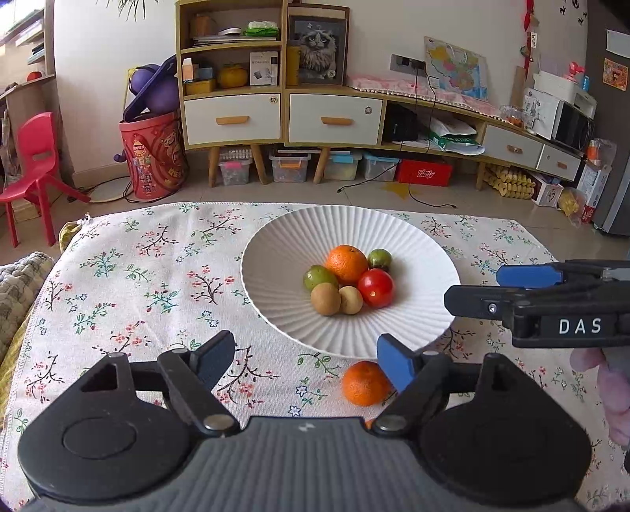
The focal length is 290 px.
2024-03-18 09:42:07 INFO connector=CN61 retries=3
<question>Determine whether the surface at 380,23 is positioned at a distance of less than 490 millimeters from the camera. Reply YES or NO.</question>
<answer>NO</answer>
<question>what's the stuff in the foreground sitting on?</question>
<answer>table with a white floral tablecloth</answer>
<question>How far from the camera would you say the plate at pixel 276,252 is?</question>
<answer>The camera is separated from the plate at pixel 276,252 by 300 millimeters.</answer>
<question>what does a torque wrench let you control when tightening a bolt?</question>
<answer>the torque applied to it</answer>
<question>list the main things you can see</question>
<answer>white dish, fruit, tomato, tablecloth, black grippers, red chair, cabinet, storage bins, microwave</answer>
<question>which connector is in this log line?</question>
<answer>The connector is CN61.</answer>
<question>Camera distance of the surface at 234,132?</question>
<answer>Relative to the camera, the surface at 234,132 sits at a depth of 1013 millimeters.</answer>
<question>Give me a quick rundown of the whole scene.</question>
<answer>A home room with a table in front, where a white ribbed dish holds several fruits and a tomato, and an orange fruit lies on the cloth near the gripper. Black gripper parts fill the bottom and right side. Behind are a long white-and-wood cabinet, storage bins and a small red chair.</answer>
